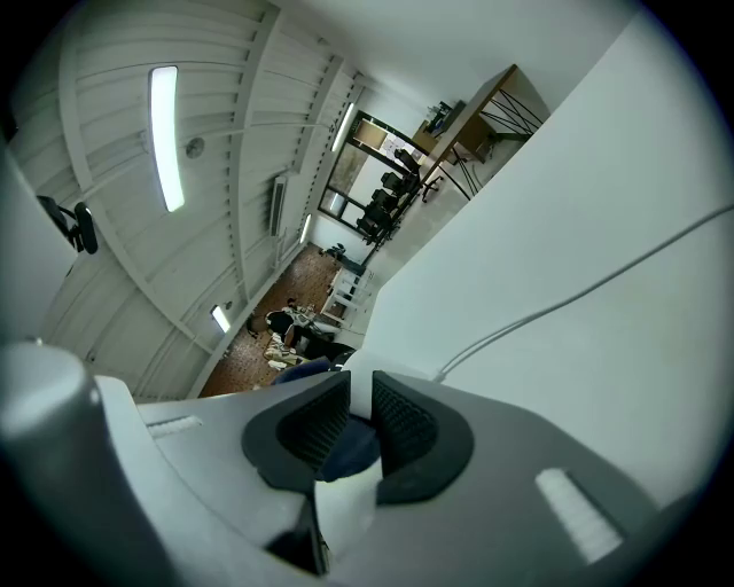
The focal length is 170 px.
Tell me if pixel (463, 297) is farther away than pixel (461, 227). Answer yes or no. No
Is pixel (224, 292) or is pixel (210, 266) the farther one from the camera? Pixel (224, 292)
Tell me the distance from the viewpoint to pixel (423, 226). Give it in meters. About 2.79 metres
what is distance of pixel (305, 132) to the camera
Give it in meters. About 2.56 metres
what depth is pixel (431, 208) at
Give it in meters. About 2.83 metres
